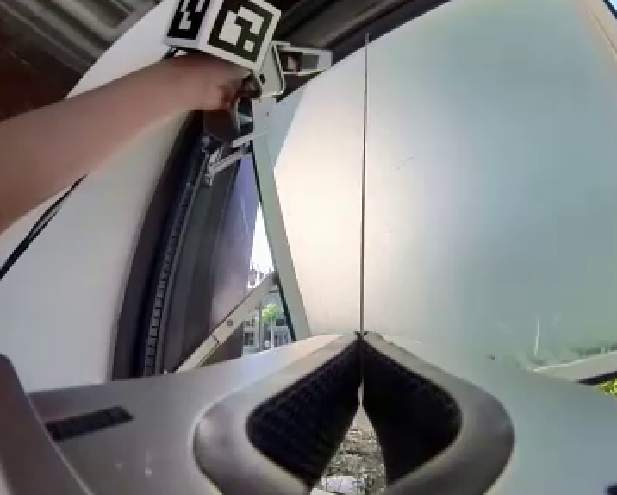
How much distance separates the camera from the spot at [138, 219]? -> Estimated at 464 millimeters.
The spot at [347, 35] closer than the spot at [202, 56]? -> No
depth from camera for the spot at [540, 6] -> Close to 219 millimeters.
Q: distance between the spot at [209, 359] and the spot at [347, 35]? -> It's about 560 millimeters.
The spot at [209, 359] and the spot at [230, 304]: which is further from the camera? -> the spot at [230, 304]
What's the distance from my viewpoint to the spot at [255, 290]? -> Its depth is about 570 millimeters.
